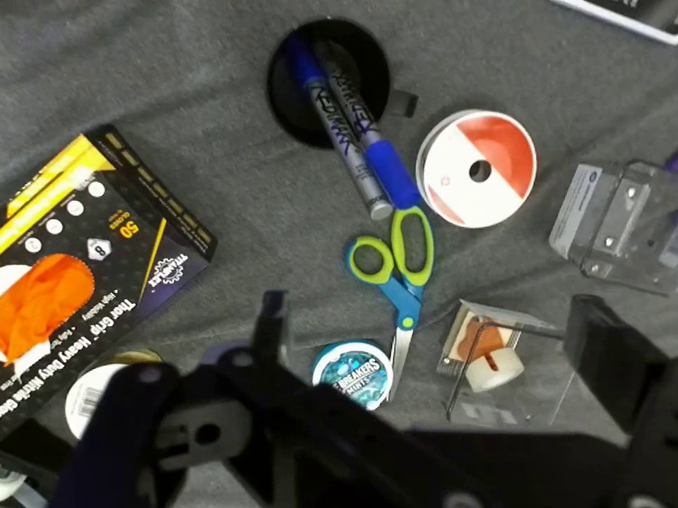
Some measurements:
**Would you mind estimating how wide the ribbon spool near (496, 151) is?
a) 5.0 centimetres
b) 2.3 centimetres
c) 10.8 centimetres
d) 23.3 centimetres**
c) 10.8 centimetres

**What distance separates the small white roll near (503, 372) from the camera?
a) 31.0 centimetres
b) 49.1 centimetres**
b) 49.1 centimetres

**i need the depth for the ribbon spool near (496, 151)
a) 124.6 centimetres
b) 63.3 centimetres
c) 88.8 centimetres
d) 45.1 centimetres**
d) 45.1 centimetres

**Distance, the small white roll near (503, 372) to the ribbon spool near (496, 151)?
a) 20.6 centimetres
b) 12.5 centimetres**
a) 20.6 centimetres

